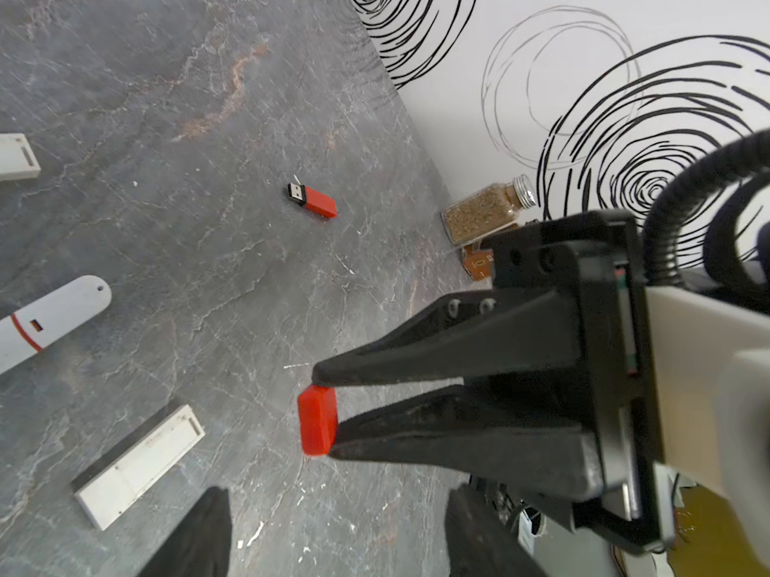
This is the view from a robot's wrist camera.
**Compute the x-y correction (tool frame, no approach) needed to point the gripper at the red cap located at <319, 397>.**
0.005 metres left, then 0.005 metres up

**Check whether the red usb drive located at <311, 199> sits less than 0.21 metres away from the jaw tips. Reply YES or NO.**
NO

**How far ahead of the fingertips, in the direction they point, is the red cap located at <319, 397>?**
0.027 metres

